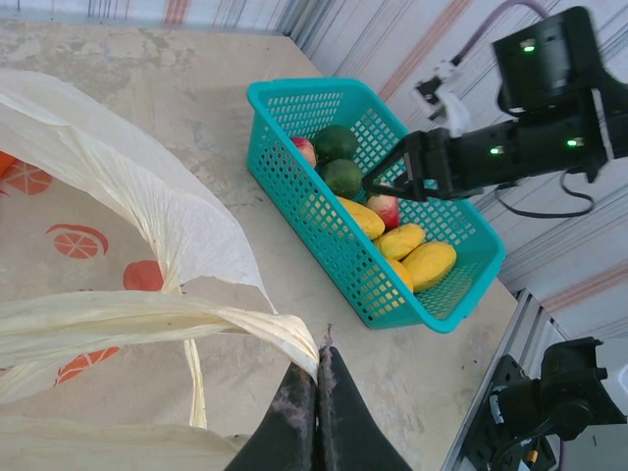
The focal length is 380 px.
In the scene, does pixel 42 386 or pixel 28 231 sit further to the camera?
pixel 28 231

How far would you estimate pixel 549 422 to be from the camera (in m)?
0.424

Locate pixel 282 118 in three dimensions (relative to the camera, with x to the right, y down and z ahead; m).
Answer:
(-0.037, -0.154, 0.513)

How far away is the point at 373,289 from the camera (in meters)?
0.416

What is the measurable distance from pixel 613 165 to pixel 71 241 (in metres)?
0.749

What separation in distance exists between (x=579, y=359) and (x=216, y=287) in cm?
40.9

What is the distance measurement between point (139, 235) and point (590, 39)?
414mm

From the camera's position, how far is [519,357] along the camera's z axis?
1.968ft

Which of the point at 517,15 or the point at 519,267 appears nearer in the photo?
the point at 517,15

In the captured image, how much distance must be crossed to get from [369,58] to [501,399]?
653 mm

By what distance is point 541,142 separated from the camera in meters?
0.319

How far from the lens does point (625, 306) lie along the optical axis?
2.127ft

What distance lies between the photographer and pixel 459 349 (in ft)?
1.759

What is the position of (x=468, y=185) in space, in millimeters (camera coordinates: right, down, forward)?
(150, -45, 362)

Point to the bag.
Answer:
[128, 196]

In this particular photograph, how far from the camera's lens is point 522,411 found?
45.5cm

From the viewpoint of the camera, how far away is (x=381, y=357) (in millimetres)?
454

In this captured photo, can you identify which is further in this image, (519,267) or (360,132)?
(519,267)
